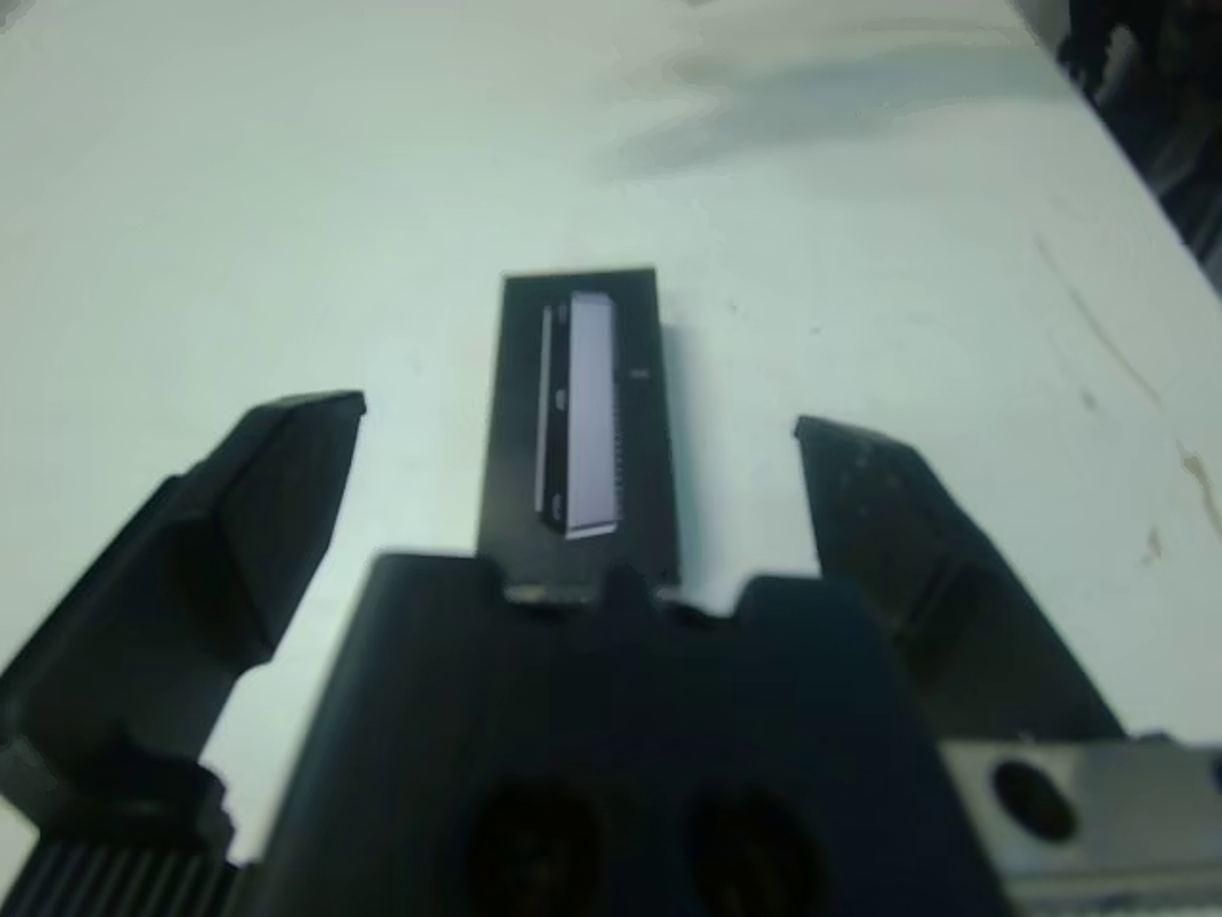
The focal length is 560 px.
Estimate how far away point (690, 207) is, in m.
0.244
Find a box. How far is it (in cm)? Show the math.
Position in the image: (579, 423)
Edge pixels: (489, 442), (668, 431)
Size in pixels = √((668 - 489)² + (442 - 431)²) = 179 px
Real size ≈ 5.5 cm
Distance = focal length · real size / size in pixels = 560 · 5.5 / 179 = 17.2 cm
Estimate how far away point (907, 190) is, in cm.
23.2
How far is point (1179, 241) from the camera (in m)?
0.202
